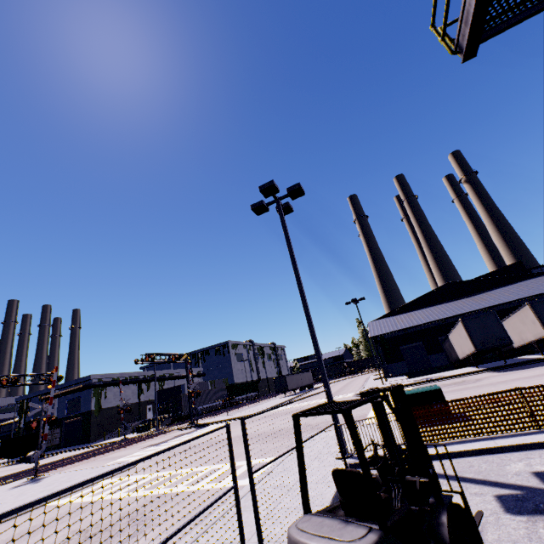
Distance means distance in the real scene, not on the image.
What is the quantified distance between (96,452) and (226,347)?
46450mm

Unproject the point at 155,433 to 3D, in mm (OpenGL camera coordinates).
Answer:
(-14223, -19850, -33344)

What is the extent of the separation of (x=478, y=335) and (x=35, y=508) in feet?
97.5

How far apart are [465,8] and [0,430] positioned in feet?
353

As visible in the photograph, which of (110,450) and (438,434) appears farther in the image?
(110,450)

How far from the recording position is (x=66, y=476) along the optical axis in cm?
1667

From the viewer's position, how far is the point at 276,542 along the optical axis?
4.69 metres

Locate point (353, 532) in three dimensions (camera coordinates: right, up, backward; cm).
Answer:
(78, -250, -261)

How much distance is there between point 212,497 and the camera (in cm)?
831

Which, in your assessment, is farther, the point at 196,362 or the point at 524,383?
the point at 196,362

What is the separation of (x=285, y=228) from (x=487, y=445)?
9159mm

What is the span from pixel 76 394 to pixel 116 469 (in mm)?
61541

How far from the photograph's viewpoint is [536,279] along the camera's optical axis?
33.5 metres

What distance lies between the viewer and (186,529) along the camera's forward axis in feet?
21.7

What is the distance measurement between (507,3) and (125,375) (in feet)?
209

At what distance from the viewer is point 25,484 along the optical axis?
1730 cm

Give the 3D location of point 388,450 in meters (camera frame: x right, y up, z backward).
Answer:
(1.85, -2.81, -4.30)

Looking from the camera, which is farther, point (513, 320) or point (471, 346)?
point (513, 320)

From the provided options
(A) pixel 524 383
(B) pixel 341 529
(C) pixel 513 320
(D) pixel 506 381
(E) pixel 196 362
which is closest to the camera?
(B) pixel 341 529

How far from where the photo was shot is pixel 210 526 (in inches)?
229

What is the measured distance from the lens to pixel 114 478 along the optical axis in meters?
14.2

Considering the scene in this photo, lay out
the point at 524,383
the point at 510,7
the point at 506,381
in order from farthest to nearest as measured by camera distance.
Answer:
the point at 506,381, the point at 524,383, the point at 510,7

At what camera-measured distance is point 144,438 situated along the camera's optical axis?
104ft
